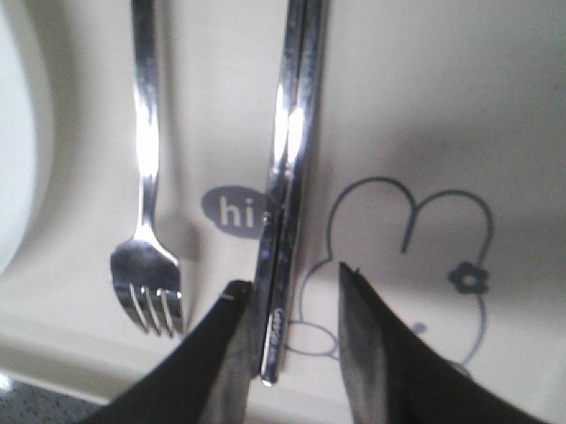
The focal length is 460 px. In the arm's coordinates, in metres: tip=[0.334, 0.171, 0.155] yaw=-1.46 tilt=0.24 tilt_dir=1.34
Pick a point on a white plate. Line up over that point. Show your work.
White plate: at (21, 122)
Where the gripper would land: (324, 255)
Gap right in the picture ≈ -0.093 m
Gap up in the picture ≈ 0.045 m
Picture right, in the arm's axes = (cos(yaw), sin(yaw)) = (cos(-1.46), sin(-1.46)) = (0.111, -0.994)
Picture up, in the arm's axes = (-sin(yaw), cos(yaw)) = (0.994, 0.111)
Move = gap right × picture right + gap up × picture up = -0.093 × (0.111, -0.994) + 0.045 × (0.994, 0.111) = (0.034, 0.097) m
Target = tip + move = (0.334, 0.171) + (0.034, 0.097) = (0.368, 0.268) m
Length of the move = √(0.034² + 0.097²) = 0.103 m
Already lined up (within 0.02 m)? 0.103 ≥ 0.02, so no
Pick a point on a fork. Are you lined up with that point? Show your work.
Fork: at (146, 277)
Where the gripper would land: (324, 255)
Gap right in the picture ≈ -0.054 m
Gap up in the picture ≈ -0.003 m
Picture right, in the arm's axes = (cos(yaw), sin(yaw)) = (cos(-1.46), sin(-1.46)) = (0.111, -0.994)
Picture up, in the arm's axes = (-sin(yaw), cos(yaw)) = (0.994, 0.111)
Move = gap right × picture right + gap up × picture up = -0.054 × (0.111, -0.994) + (-0.003) × (0.994, 0.111) = (-0.009, 0.053) m
Target = tip + move = (0.334, 0.171) + (-0.009, 0.053) = (0.325, 0.224) m
Length of the move = √((-0.009)² + 0.053²) = 0.054 m
Lined up (within 0.02 m)? 0.054 ≥ 0.02, so no
